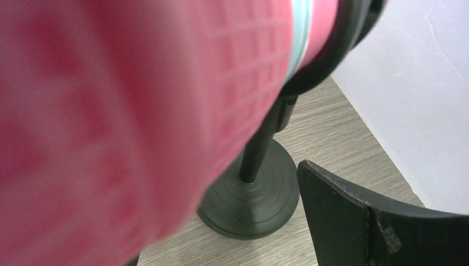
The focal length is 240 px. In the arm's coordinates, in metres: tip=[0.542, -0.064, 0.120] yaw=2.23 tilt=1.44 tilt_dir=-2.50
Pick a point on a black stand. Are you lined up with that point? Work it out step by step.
Black stand: at (249, 202)
Where the gripper would land if lowered straight down: (218, 205)
Offset right in the picture: about 0.029 m
Offset up in the picture: about 0.003 m
Picture right, in the arm's axes = (cos(yaw), sin(yaw)) = (cos(2.23), sin(2.23)) = (-0.612, 0.790)
Picture up, in the arm's axes = (-sin(yaw), cos(yaw)) = (-0.790, -0.612)
Move = offset right * picture right + offset up * picture up = 0.029 * (-0.612, 0.790) + 0.003 * (-0.790, -0.612) = (-0.020, 0.021) m
Target = tip + move = (0.542, -0.064) + (-0.020, 0.021) = (0.522, -0.043) m
Distance to move = sqrt((-0.020)^2 + 0.021^2) = 0.029 m
Lined up (within 0.02 m)? 0.029 >= 0.02, so no
